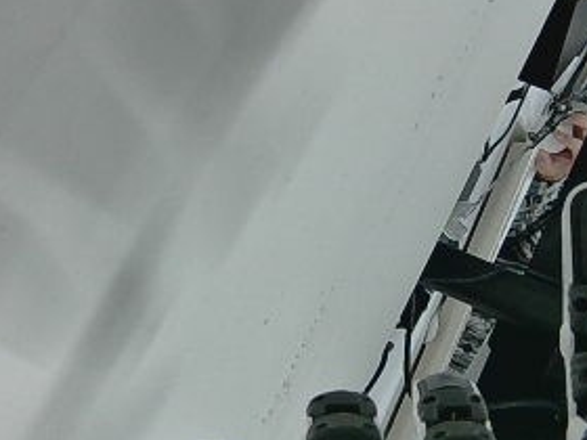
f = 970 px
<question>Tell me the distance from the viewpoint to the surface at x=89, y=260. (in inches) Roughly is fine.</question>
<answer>Approx. 10 in.</answer>
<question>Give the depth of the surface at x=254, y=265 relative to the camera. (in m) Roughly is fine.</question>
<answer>Approx. 0.34 m.</answer>
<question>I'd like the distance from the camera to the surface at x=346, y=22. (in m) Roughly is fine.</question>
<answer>Approx. 0.34 m.</answer>
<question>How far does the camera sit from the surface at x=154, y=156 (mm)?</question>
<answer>Approx. 261 mm.</answer>
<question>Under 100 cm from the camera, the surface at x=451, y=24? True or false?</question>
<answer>True.</answer>
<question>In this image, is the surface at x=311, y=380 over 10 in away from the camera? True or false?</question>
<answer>True.</answer>
